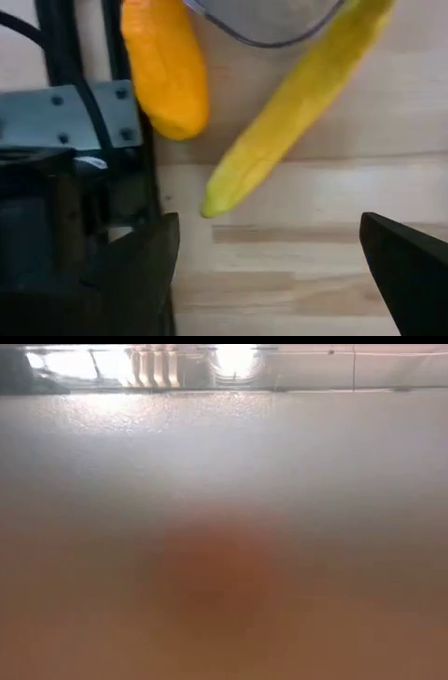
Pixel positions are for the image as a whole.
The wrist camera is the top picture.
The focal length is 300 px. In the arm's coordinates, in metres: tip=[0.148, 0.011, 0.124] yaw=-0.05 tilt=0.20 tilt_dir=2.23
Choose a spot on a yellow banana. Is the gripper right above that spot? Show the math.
Yellow banana: pixel (290, 107)
Where the gripper would land: (280, 164)
Error right in the image: about 0.007 m
Error up in the image: about 0.042 m
Image right, in the arm's axes = (cos(yaw), sin(yaw)) = (cos(-0.05), sin(-0.05)) = (0.999, -0.050)
Image up, in the arm's axes = (-sin(yaw), cos(yaw)) = (0.050, 0.999)
Move = error right * image right + error up * image up = 0.007 * (0.999, -0.050) + 0.042 * (0.050, 0.999) = (0.009, 0.042) m
Goal = tip + move = (0.148, 0.011) + (0.009, 0.042) = (0.157, 0.053) m
Distance to move = sqrt(0.009^2 + 0.042^2) = 0.043 m
Lined up (within 0.02 m)? 0.043 >= 0.02, so no
